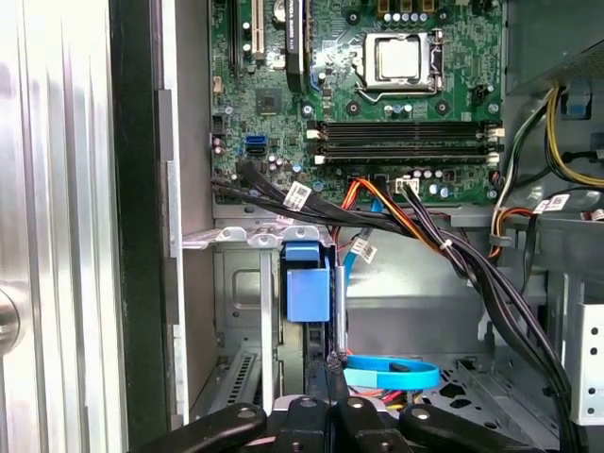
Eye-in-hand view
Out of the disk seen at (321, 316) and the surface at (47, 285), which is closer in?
the disk seen at (321, 316)
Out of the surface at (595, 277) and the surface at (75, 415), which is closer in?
the surface at (595, 277)
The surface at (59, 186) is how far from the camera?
34.2 cm
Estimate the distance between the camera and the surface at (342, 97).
31.5 cm
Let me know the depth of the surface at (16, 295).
35.1 cm
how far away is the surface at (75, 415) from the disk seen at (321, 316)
31.8 cm
